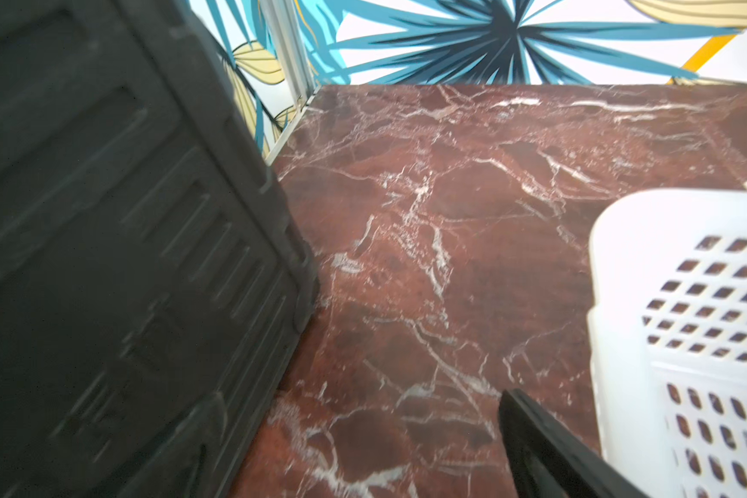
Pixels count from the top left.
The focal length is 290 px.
If the end effector travels 40 mm straight along where it's pointed, does it stop short of the basket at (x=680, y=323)?
A: No B: Yes
=> B: Yes
State whether the basket appears left or right of the gripper.
A: right B: left
=> A: right
